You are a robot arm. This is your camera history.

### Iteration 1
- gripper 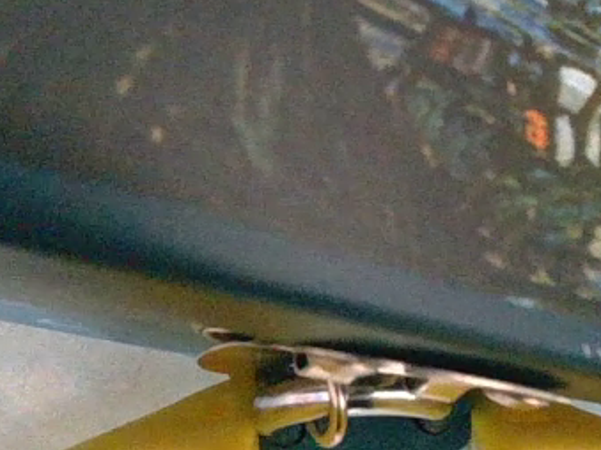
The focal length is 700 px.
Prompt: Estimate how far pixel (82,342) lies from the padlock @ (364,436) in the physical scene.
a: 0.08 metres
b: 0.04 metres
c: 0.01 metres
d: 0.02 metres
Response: b

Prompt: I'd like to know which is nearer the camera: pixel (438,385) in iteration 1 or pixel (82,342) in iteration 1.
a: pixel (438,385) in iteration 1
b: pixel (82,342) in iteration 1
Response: a

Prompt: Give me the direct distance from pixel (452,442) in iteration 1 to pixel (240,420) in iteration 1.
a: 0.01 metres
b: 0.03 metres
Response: b


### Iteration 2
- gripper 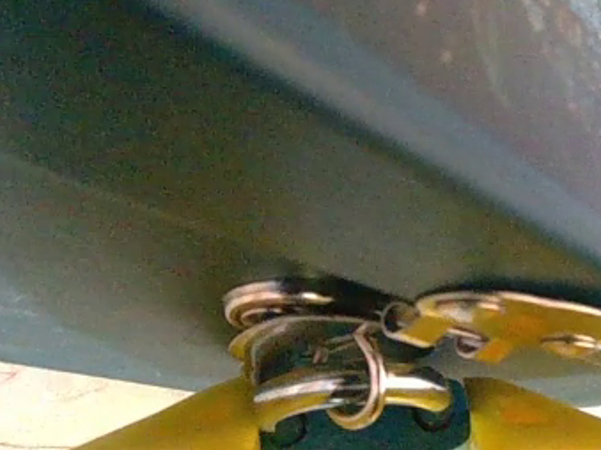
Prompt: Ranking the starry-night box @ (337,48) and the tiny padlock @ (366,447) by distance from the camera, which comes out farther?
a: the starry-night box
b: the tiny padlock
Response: b

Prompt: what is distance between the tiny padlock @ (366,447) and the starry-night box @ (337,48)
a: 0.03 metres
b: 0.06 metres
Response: b

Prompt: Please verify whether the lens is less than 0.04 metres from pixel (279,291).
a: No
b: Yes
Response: a

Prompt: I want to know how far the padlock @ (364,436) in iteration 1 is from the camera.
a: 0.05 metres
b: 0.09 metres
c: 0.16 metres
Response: b


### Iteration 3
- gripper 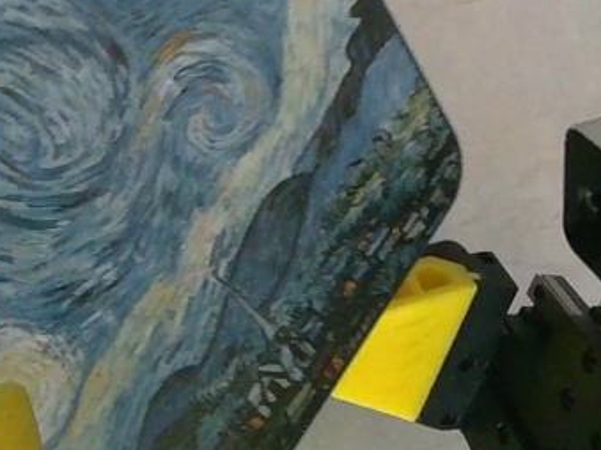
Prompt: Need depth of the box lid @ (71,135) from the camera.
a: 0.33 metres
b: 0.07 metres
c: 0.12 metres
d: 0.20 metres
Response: c

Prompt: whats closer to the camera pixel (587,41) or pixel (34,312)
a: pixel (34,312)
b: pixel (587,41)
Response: a

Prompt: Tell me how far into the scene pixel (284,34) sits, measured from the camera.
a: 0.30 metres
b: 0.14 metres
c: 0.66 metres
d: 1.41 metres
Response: b

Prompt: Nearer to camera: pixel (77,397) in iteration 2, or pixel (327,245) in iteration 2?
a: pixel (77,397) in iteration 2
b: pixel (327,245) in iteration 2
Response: b

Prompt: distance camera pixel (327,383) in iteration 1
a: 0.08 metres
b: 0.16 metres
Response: a

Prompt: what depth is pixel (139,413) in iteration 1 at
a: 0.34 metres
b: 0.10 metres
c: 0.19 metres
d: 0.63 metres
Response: b

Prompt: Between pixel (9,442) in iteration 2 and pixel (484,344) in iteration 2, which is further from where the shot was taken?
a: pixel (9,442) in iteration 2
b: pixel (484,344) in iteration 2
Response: a

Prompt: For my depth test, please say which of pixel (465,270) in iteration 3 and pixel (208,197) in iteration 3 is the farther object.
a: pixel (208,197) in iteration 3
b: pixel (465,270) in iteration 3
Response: b

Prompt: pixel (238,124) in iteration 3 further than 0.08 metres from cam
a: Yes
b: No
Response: a

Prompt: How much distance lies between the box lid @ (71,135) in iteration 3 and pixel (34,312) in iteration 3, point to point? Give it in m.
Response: 0.03 metres

